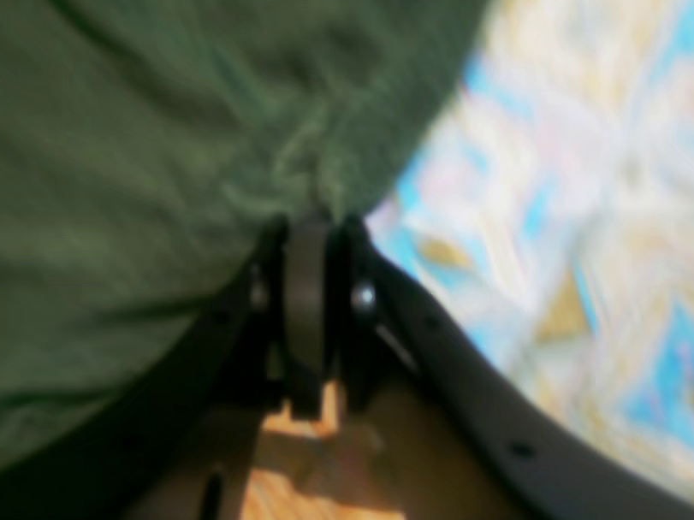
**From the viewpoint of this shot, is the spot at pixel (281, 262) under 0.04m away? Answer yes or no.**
no

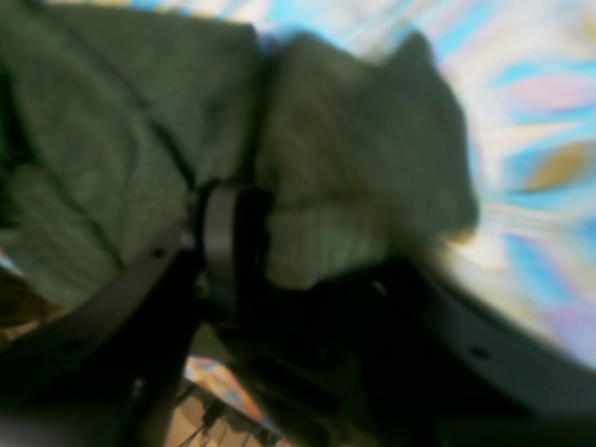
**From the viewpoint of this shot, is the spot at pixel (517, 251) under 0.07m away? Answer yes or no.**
no

